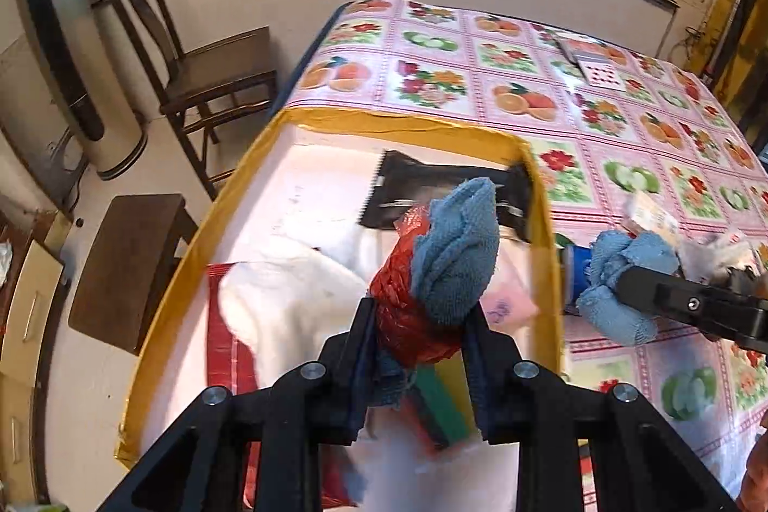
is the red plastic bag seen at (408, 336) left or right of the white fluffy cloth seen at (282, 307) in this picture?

right

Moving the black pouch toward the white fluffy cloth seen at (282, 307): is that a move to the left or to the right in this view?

left

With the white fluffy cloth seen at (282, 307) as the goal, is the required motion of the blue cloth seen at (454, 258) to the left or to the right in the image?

left

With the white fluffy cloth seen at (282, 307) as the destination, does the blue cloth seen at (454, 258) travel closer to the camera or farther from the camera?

farther

